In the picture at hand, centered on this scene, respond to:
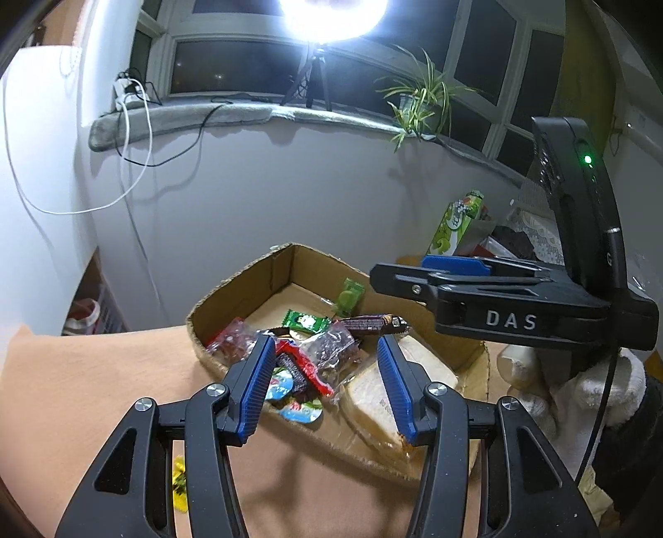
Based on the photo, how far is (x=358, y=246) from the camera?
799 millimetres

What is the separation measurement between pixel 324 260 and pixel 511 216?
47.09 inches

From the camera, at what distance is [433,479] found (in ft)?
0.137

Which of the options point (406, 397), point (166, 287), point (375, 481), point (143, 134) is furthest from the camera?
point (166, 287)

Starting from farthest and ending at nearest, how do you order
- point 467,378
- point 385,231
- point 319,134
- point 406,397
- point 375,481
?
point 385,231, point 319,134, point 467,378, point 375,481, point 406,397

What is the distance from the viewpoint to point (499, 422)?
0.186ft

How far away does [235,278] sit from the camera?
231 millimetres

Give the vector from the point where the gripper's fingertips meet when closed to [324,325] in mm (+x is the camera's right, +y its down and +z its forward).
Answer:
(-2, 20, 146)

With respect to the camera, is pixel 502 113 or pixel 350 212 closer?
pixel 350 212

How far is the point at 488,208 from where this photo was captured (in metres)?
0.914

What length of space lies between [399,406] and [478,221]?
2.946 feet

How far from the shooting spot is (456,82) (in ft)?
3.802

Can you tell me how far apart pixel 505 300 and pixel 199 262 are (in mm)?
693

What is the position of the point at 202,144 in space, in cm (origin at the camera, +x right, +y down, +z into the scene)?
(-26.8, -28.0, 44.7)

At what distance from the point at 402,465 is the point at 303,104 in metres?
0.712

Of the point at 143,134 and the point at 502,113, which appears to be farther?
the point at 502,113

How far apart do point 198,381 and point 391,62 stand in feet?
5.236

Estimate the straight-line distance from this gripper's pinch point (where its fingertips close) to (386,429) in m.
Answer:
0.103

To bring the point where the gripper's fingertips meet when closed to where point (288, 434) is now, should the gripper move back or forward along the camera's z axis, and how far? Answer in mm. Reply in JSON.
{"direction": "forward", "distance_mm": 58}

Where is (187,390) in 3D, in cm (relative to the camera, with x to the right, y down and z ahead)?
(-12.9, 10.6, 19.3)

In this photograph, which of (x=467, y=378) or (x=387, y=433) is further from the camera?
(x=467, y=378)

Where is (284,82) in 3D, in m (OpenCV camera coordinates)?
(-0.211, -0.962, 0.996)

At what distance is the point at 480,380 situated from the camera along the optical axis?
0.666 ft

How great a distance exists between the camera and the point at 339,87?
1.077m

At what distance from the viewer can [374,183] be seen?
2.185 feet

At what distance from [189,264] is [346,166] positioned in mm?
492

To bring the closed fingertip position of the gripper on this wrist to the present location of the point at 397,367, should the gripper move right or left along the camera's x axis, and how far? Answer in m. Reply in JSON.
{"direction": "right", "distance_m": 0.028}
